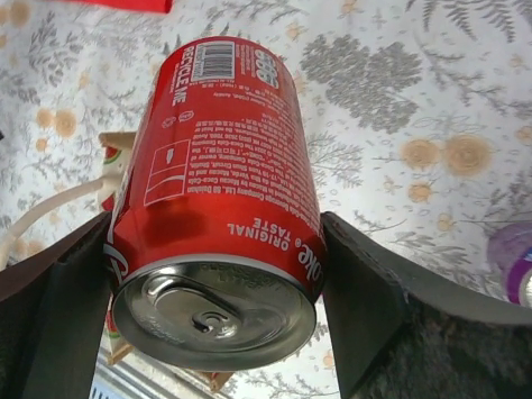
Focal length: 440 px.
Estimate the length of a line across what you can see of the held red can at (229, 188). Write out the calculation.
Physical span ≈ 11.7 cm
Edge pixels: (192, 369), (259, 45)
Span in the image = sqrt((259 - 192)^2 + (369 - 45)^2) = 331 px
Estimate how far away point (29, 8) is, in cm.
63.3
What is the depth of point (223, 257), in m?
0.100
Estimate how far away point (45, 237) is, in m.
0.646
